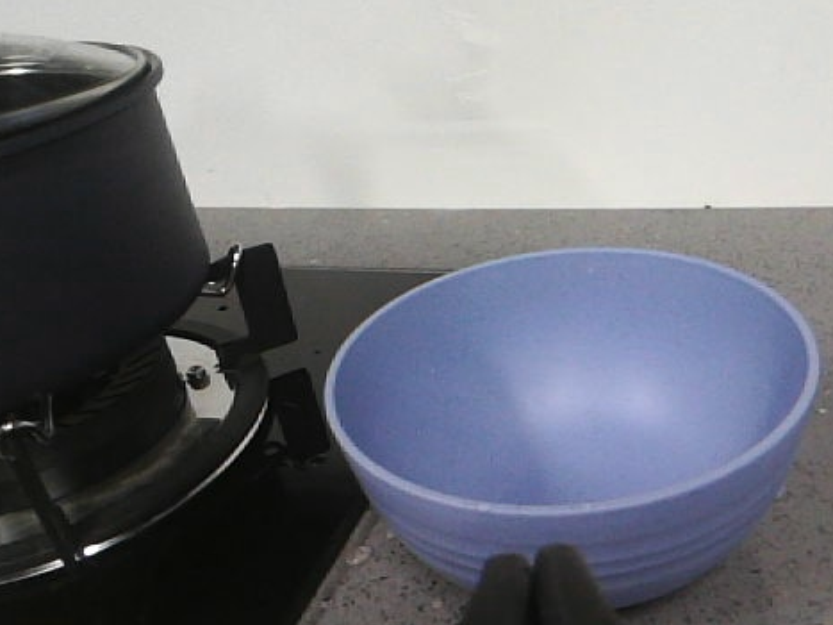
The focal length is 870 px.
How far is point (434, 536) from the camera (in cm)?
22.3
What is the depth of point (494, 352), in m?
0.32
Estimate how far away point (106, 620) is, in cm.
28.5
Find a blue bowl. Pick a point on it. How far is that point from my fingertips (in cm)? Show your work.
Where the fingertips would meet: pixel (541, 615), depth ~ 11.7 cm
Blue bowl: pixel (569, 420), depth ~ 33.1 cm
Forward = object depth - fingertip depth = 33.1 - 11.7 = 21.4 cm
Right of the fingertips ~ 1.2 cm
Down from the fingertips ~ -1.6 cm
Total distance = sqrt(forward**2 + right**2 + down**2) = sqrt(21.4**2 + 1.2**2 + (-1.6)**2) = 21.5 cm
